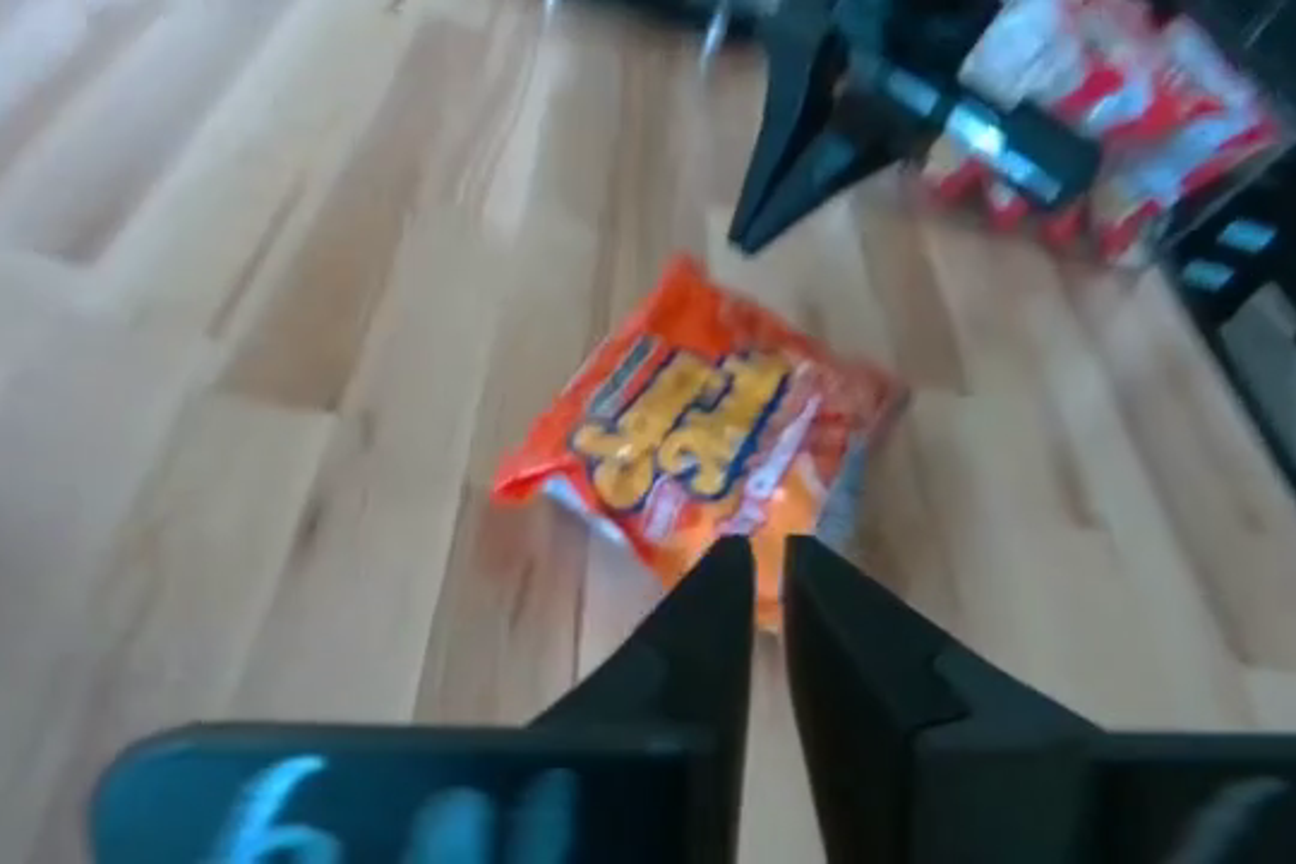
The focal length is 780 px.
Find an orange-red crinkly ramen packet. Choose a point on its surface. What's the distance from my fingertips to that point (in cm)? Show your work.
Where the fingertips would meet: at (778, 574), depth: about 11.0 cm
Orange-red crinkly ramen packet: at (709, 430), depth: about 25.5 cm
Forward = object depth - fingertip depth = 25.5 - 11.0 = 14.5 cm
Right of the fingertips: about -0.9 cm
Down from the fingertips: about -2.2 cm
Distance = sqrt(forward^2 + right^2 + down^2) = sqrt(14.5^2 + (-0.9)^2 + (-2.2)^2) = 14.7 cm
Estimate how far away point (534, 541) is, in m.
0.252
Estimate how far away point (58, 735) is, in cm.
18.2
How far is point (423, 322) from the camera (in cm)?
29.4
